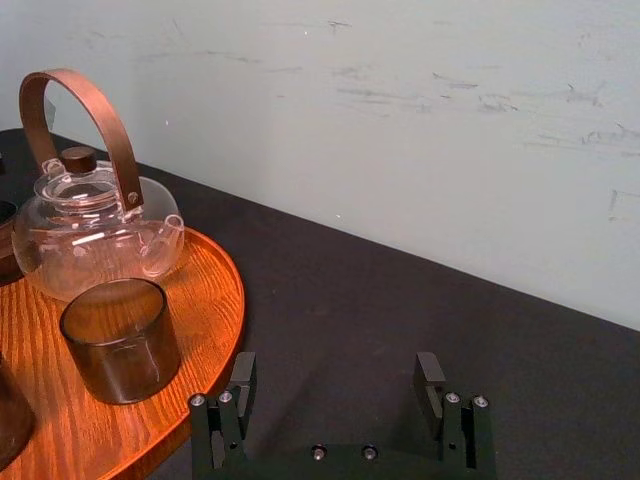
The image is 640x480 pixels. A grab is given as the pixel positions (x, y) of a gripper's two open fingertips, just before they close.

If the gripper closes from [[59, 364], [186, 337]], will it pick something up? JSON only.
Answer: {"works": true}

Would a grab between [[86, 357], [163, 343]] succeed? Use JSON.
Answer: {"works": false, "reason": "too_narrow"}

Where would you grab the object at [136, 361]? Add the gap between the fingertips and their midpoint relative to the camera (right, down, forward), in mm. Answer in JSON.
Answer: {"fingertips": [[54, 365], [187, 317]], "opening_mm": 86, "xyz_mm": [-135, 65, 270]}

